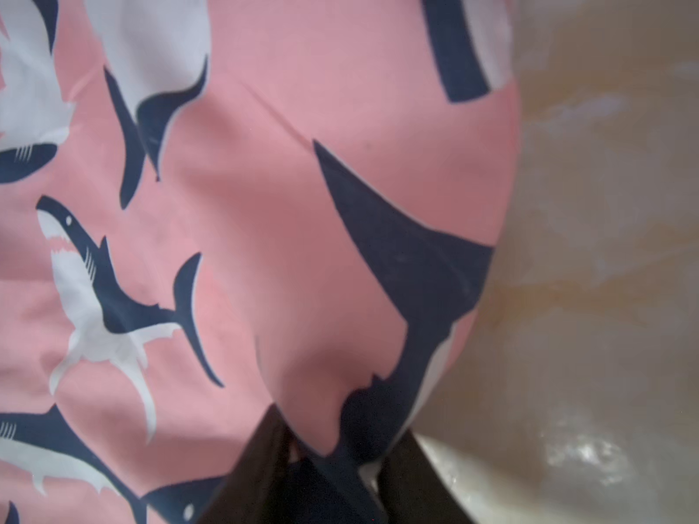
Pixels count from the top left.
**Question:** Tell me the distance between the surface at 593,139 and the surface at 126,260. Measure in m.
**Answer:** 0.167 m

**Question:** Checking: how far is the surface at 632,460 from the surface at 645,339, in m?
**Answer:** 0.031 m

**Question:** Checking: how far is the surface at 126,260 from my camera right now, in m?
**Answer:** 0.123 m

**Question:** Can you tell if the surface at 593,139 is more than 0.2 m away from the camera?
**Answer:** Nope

**Question:** The surface at 519,398 to the surface at 549,105, how far, in m?
**Answer:** 0.074 m

**Question:** Check: the surface at 519,398 nearer than 0.05 m to camera?
**Answer:** Nope

